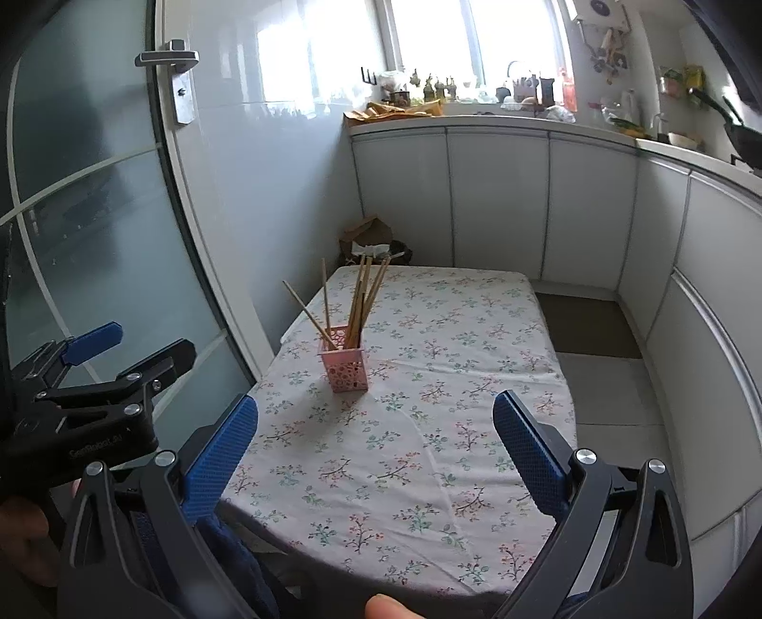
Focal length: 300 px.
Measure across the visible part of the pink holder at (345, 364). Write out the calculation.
Actual size ≈ 11.8 cm
Edge pixels: (339, 326), (346, 391)
Size in the image = sqrt((346 - 339)^2 + (391 - 326)^2) = 65 px
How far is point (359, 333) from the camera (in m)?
0.503
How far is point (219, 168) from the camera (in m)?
0.545
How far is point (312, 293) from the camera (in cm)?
97.8
